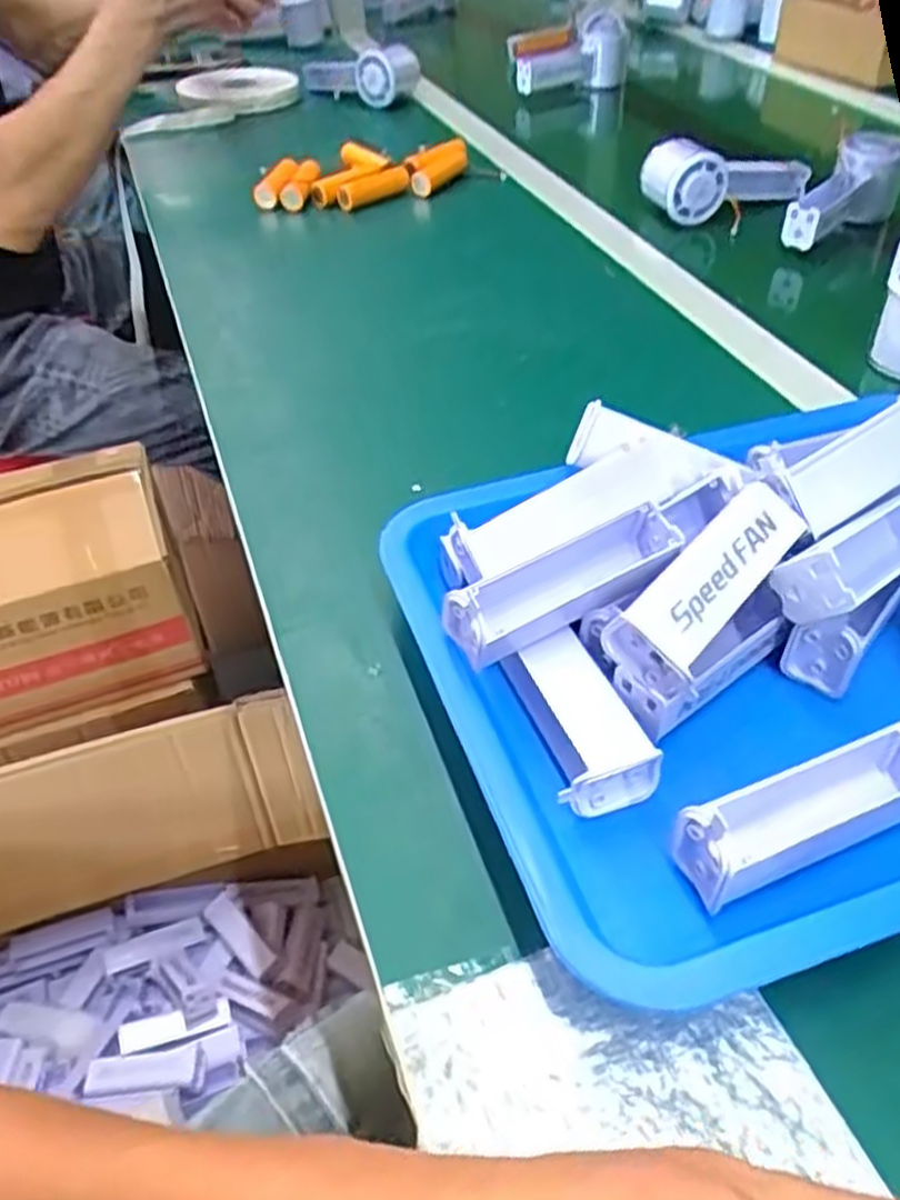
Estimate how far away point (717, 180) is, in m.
0.797
